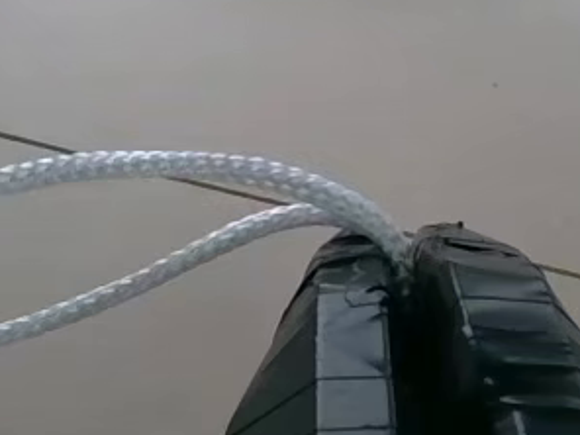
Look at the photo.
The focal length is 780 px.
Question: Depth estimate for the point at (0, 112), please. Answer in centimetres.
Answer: approximately 19.8 centimetres

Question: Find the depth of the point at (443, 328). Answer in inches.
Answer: approximately 2.8 inches

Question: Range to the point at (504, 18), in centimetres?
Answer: approximately 25.2 centimetres

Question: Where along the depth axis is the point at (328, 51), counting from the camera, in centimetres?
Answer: approximately 22.9 centimetres

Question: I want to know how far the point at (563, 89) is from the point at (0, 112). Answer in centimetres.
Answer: approximately 15.7 centimetres

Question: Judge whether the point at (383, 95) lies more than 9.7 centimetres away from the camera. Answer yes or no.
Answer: yes

